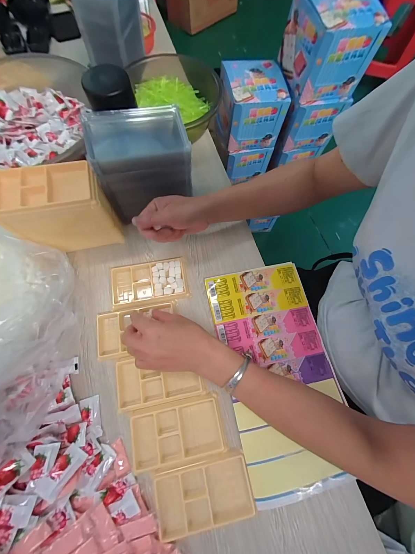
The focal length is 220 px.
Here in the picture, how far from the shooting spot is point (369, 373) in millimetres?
326

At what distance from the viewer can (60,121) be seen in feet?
1.579

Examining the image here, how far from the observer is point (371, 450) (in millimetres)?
211

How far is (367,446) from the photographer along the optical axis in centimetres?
21.4

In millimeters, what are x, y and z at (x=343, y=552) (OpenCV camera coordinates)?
(180, 363, 287)

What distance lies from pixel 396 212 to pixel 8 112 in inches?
27.74

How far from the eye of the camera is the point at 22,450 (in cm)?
29.7

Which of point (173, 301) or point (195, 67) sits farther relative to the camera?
point (195, 67)

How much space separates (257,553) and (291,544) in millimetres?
46

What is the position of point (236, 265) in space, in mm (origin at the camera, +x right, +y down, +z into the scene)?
(56, -22, 423)

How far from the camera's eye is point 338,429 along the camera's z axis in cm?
23.2

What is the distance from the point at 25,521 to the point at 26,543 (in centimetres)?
2.2

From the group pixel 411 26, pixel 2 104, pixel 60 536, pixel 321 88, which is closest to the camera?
pixel 60 536

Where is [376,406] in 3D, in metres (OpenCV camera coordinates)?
(0.246, 0.188, 0.318)

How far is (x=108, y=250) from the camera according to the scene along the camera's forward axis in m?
0.432

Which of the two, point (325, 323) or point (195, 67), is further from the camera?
point (195, 67)

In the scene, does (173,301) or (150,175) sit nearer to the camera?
(150,175)

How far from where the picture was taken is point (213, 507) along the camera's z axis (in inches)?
11.74

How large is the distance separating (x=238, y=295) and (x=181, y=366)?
0.155m

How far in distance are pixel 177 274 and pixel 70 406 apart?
25.7 centimetres

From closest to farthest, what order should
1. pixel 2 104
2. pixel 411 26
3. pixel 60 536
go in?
pixel 60 536
pixel 2 104
pixel 411 26

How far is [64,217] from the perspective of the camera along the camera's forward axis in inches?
13.18

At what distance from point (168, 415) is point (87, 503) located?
0.143 meters
